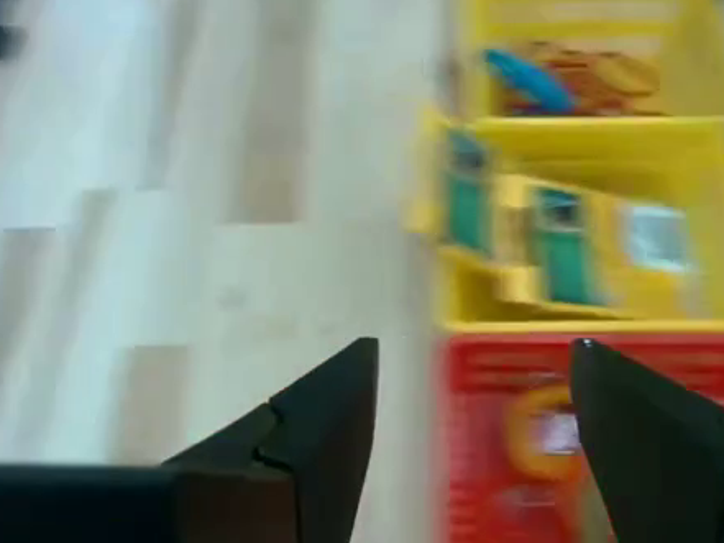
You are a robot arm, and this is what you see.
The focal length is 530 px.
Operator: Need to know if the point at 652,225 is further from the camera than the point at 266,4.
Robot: no
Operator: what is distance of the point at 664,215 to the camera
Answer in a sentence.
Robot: The point at 664,215 has a depth from the camera of 28.4 centimeters.
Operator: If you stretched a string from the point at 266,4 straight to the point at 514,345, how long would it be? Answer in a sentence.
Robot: Between the point at 266,4 and the point at 514,345, the distance is 32.3 centimeters.
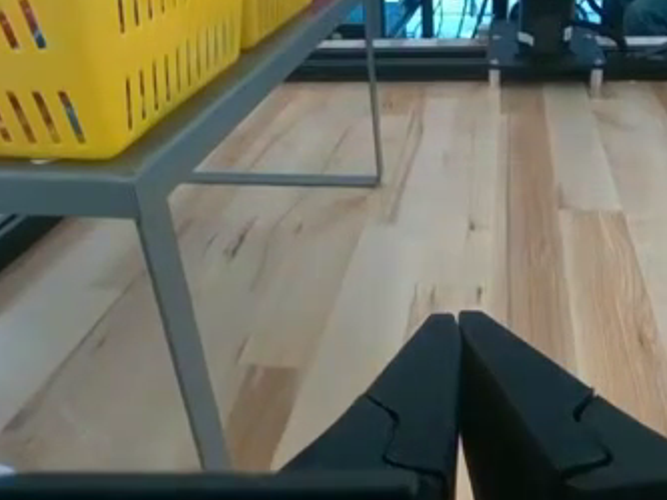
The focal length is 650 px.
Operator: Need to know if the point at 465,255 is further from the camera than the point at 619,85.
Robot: no
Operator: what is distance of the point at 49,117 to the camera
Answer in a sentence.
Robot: The point at 49,117 has a depth from the camera of 16.6 centimeters.
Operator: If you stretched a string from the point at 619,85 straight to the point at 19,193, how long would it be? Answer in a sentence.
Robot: Between the point at 619,85 and the point at 19,193, the distance is 63.3 centimeters.
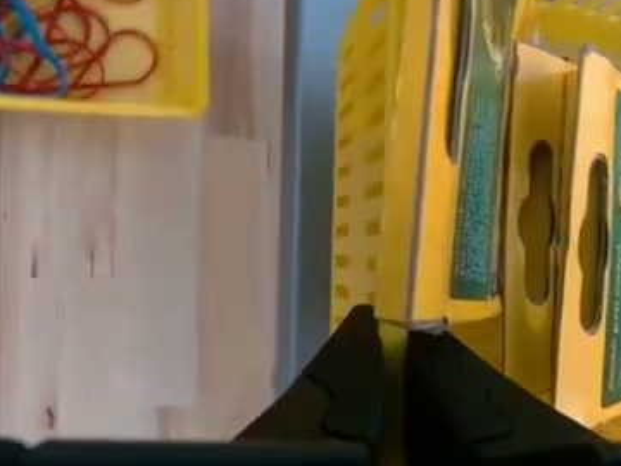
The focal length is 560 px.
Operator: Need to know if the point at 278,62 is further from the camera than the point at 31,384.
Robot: yes
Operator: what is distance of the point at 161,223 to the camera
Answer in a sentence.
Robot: The point at 161,223 has a depth from the camera of 30.5 centimeters.
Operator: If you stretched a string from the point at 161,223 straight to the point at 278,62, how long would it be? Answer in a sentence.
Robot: Between the point at 161,223 and the point at 278,62, the distance is 11.6 centimeters.
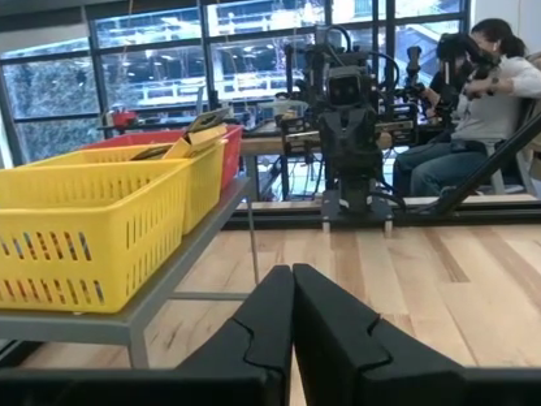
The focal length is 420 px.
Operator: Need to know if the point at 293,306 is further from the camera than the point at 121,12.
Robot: no
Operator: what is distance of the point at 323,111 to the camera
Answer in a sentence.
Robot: The point at 323,111 has a depth from the camera of 61.5 centimeters.
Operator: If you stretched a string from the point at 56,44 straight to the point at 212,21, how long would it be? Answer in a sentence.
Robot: Between the point at 56,44 and the point at 212,21, the distance is 161.8 centimeters.
